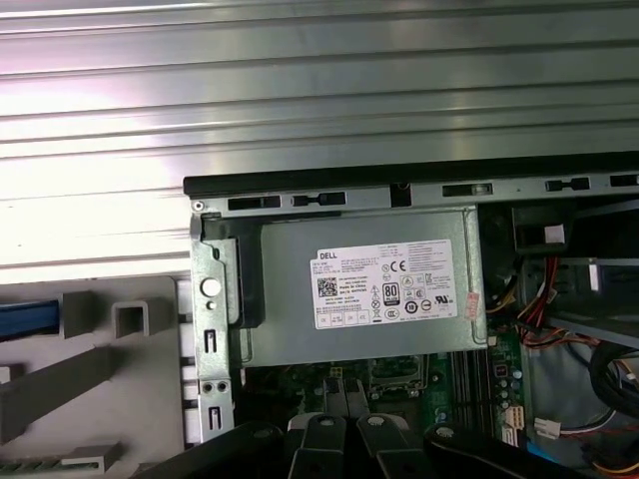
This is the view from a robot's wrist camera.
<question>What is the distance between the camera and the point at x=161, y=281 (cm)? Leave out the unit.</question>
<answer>36.5</answer>
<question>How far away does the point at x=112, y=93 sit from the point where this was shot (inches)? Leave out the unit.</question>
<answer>14.8</answer>
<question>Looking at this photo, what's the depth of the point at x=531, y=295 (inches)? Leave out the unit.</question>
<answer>14.1</answer>
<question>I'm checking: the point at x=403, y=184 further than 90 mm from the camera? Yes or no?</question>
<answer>Yes</answer>
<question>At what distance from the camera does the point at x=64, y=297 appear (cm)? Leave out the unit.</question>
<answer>32.3</answer>
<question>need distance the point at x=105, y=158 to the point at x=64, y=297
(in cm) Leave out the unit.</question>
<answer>13.6</answer>
